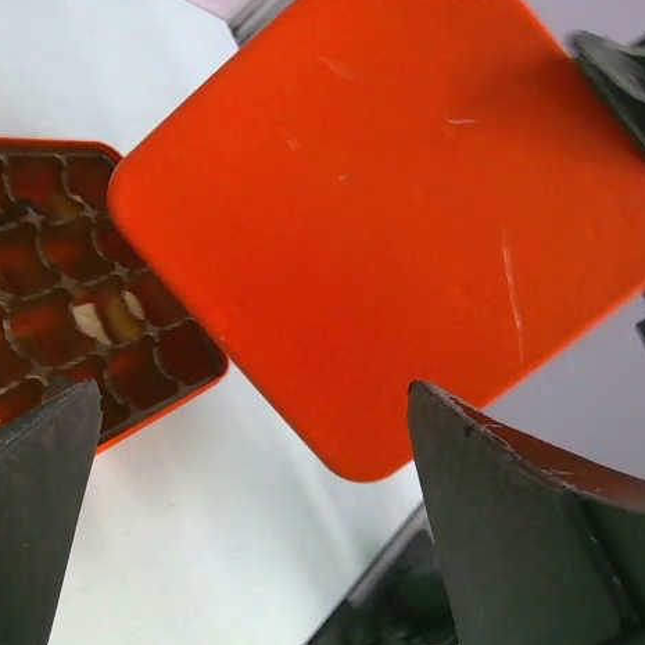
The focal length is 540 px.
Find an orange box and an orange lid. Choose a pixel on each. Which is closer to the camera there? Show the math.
Orange box: pixel (50, 301), depth ≈ 31.0 cm
Orange lid: pixel (398, 196), depth ≈ 22.4 cm
Comparison: 22.4 < 31.0
Closer to the camera: orange lid
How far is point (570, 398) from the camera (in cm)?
67.5
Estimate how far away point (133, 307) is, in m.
0.361
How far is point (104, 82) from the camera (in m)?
0.505
